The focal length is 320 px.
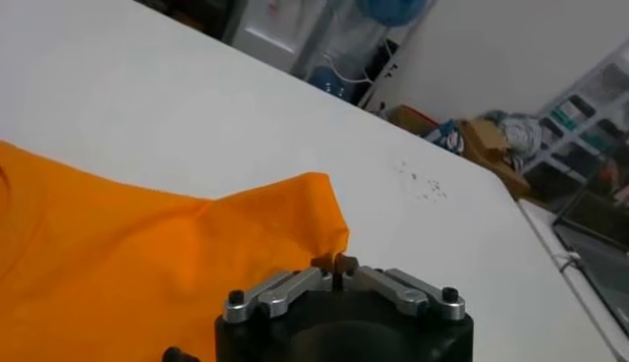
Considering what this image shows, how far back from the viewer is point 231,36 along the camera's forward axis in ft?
4.850

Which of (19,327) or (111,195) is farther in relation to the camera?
(111,195)

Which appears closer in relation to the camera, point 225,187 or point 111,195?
point 111,195

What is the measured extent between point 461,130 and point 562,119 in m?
0.686

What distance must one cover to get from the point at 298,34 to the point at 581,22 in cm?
166.4

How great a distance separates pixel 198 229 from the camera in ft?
0.928

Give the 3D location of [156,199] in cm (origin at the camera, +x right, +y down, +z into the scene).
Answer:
(-14.0, 1.3, 28.0)

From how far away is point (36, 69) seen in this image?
31.1cm

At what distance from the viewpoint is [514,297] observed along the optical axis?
0.487 m

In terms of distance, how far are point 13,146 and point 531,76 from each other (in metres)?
2.515

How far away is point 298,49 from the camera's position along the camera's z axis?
150.6cm

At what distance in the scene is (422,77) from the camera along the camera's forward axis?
203.6cm

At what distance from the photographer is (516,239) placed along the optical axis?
62.0cm

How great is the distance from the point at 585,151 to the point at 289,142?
2.437 m

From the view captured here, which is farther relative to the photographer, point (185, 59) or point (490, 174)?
point (490, 174)

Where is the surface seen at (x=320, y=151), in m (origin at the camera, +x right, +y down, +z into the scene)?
(0.005, -0.046, 0.468)

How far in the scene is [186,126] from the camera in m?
0.364

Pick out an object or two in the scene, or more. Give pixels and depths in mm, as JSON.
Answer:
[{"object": "orange fabric", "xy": [148, 266], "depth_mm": 246}]
